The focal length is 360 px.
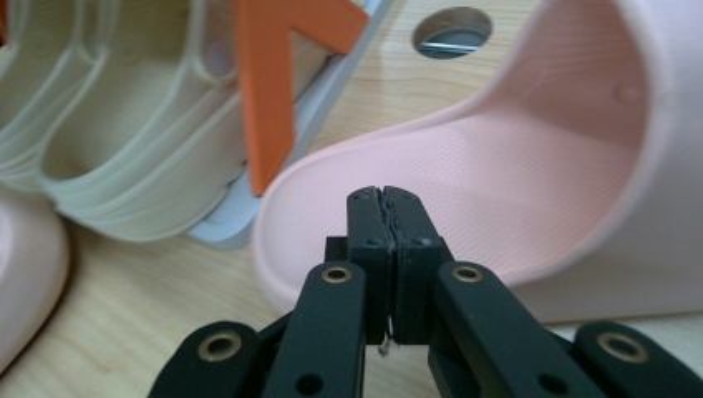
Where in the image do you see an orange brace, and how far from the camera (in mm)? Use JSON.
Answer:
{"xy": [274, 75], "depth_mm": 173}

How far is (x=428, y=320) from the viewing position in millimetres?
79

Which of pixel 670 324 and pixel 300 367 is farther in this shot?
pixel 670 324

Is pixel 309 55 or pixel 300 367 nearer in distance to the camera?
pixel 300 367

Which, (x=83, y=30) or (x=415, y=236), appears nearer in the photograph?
(x=415, y=236)

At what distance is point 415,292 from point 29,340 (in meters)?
0.235

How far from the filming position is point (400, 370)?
0.462 feet

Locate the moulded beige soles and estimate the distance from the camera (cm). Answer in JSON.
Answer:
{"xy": [106, 125], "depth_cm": 19.9}

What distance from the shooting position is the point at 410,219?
89 mm

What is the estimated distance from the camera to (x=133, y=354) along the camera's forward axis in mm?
180

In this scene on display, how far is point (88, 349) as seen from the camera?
0.189m

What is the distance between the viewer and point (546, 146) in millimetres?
153

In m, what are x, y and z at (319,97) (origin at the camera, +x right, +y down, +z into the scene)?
(-0.019, -0.062, 0.218)

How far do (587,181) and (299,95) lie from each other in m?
0.161

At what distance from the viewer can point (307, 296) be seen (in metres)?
0.066

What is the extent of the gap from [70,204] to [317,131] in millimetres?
129

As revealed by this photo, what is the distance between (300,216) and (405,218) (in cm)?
6.9

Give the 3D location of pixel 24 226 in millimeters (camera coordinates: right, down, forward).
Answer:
(-182, 15, 199)

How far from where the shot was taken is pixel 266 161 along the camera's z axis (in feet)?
0.600
